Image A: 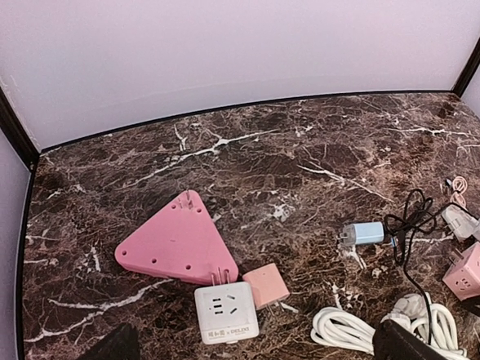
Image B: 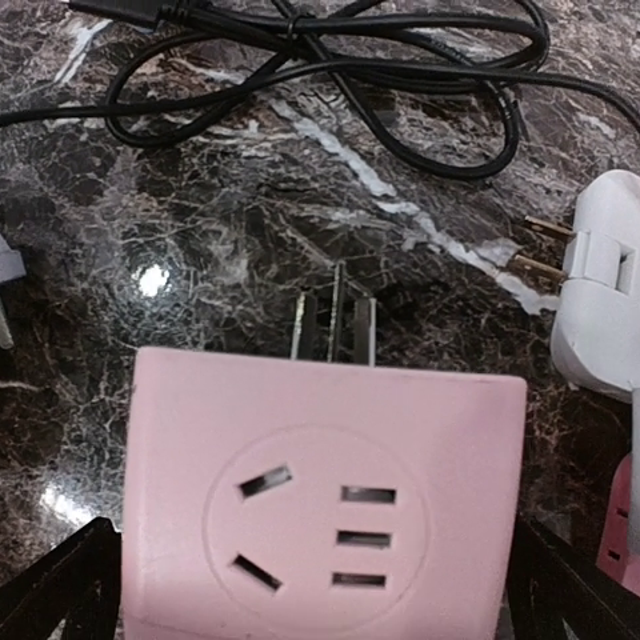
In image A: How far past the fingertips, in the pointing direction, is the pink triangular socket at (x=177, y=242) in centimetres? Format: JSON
{"estimate_cm": 20.8}

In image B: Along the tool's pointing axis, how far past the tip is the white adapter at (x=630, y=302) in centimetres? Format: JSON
{"estimate_cm": 3.5}

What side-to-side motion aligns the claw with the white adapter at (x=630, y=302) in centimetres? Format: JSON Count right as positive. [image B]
{"right_cm": 8.5}

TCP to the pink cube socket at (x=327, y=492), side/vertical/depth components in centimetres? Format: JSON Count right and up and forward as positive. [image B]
{"right_cm": 0.1, "up_cm": 4.1, "forward_cm": -1.9}

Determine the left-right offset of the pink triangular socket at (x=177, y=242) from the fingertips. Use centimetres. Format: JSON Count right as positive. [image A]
{"right_cm": -9.5}

